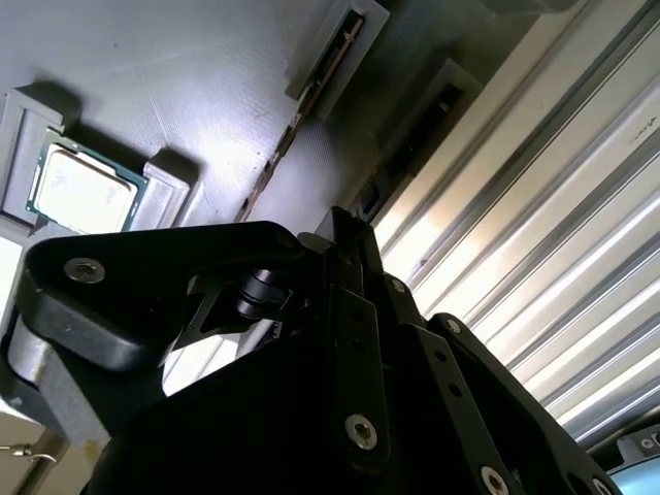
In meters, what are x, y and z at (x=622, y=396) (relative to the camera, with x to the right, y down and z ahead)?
(0.170, 0.087, 0.233)

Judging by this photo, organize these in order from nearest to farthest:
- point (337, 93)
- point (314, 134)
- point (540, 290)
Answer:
point (337, 93), point (314, 134), point (540, 290)

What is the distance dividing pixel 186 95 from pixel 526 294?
0.572 feet

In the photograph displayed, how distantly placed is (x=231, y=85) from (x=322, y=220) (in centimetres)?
6.1

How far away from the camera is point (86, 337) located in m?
0.069

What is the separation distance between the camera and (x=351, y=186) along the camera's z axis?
0.163 m

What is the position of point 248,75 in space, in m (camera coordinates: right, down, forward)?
(-0.028, -0.060, 0.142)

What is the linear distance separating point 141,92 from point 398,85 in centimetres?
9.2

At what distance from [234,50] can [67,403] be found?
0.383 ft

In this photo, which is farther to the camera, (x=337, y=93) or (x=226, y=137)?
(x=226, y=137)

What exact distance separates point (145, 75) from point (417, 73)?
0.095 meters

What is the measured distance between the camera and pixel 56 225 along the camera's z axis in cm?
16.8

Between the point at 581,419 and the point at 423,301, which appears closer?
the point at 423,301

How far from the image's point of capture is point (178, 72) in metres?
0.141

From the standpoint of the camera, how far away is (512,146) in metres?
0.161

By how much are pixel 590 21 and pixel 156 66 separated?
151 millimetres

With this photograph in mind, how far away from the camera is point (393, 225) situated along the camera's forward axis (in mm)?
178

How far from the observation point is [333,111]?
0.486 feet

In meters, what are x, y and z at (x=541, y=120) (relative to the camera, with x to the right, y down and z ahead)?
(0.082, -0.049, 0.156)

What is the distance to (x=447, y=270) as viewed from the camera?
191 mm

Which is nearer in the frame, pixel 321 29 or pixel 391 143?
pixel 321 29

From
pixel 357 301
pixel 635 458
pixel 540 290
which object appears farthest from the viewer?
pixel 635 458

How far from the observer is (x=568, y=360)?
0.220 meters
